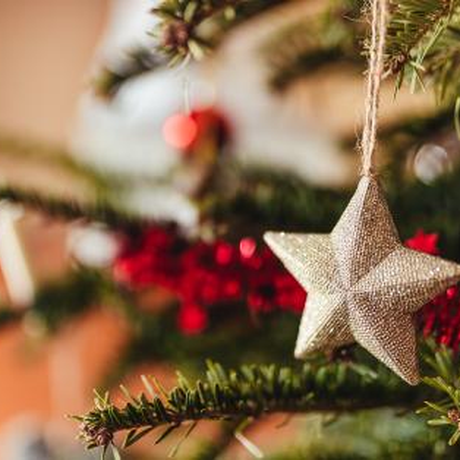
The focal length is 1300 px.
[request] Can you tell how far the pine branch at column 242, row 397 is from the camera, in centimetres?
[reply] 49.2 cm
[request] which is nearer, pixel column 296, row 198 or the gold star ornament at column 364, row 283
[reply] The gold star ornament at column 364, row 283
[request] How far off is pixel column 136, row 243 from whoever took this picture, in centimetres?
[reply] 61.9 cm
